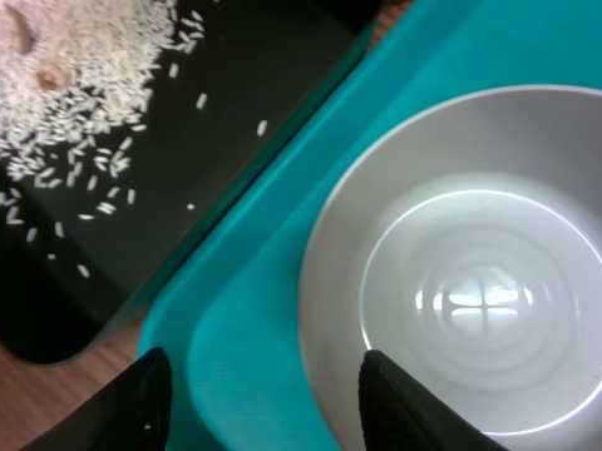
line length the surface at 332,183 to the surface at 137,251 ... 88 millimeters
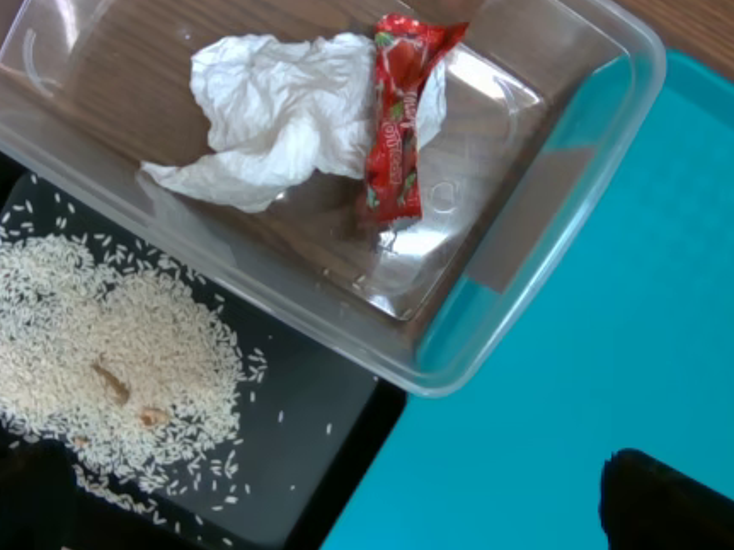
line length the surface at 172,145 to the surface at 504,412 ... 259 millimeters
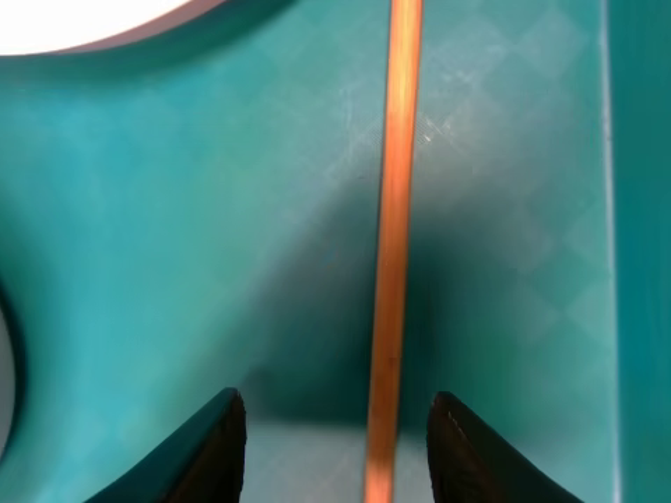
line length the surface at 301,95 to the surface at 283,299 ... 50 millimeters
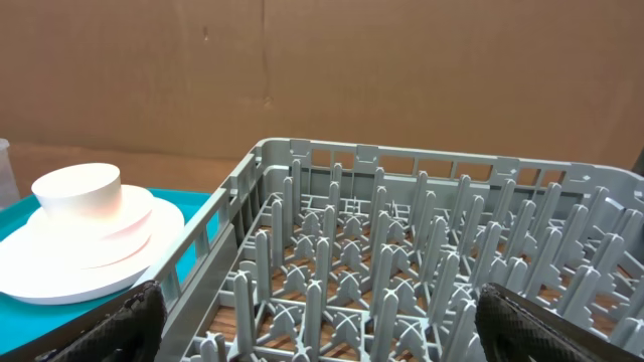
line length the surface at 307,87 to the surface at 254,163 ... 215 millimeters
